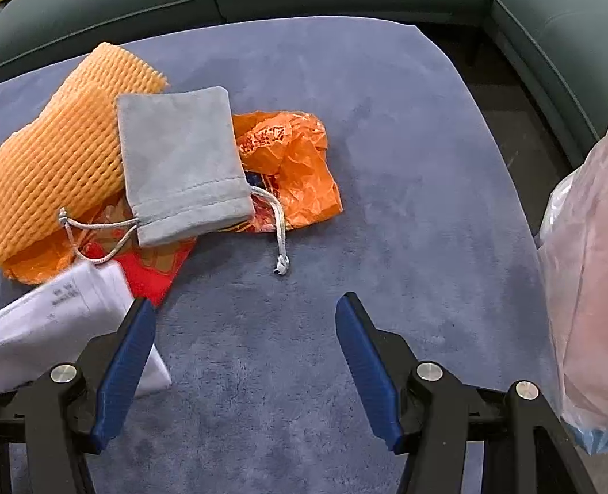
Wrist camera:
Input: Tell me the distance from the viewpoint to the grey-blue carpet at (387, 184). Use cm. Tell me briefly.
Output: 22.8 centimeters from the camera.
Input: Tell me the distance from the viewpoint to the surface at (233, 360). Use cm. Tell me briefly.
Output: 18.3 centimeters from the camera.
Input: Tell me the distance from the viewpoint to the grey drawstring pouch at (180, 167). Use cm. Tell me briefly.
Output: 19.4 centimeters from the camera.
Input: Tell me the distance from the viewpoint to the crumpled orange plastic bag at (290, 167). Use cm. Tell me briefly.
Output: 21.3 centimeters from the camera.
